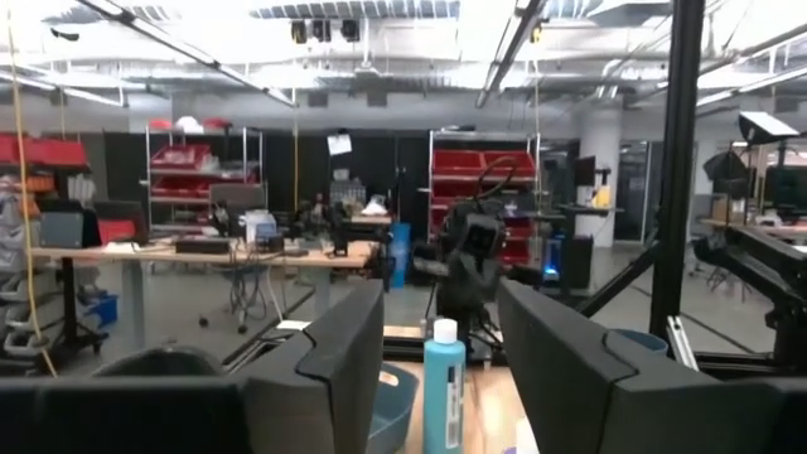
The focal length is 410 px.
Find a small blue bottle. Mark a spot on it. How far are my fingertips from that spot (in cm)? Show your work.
Where the fingertips would meet: pixel (444, 302), depth ≈ 11.0 cm
Small blue bottle: pixel (444, 348), depth ≈ 47.6 cm
Forward = object depth − fingertip depth = 47.6 − 11.0 = 36.6 cm
Right of the fingertips ≈ 3.4 cm
Down from the fingertips ≈ 11.9 cm
Straight-line distance = √(forward² + right² + down²) = √(36.6² + 3.4² + 11.9²) = 38.6 cm
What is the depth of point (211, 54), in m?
4.352
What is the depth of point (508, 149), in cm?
487.2
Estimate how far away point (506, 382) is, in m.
0.682
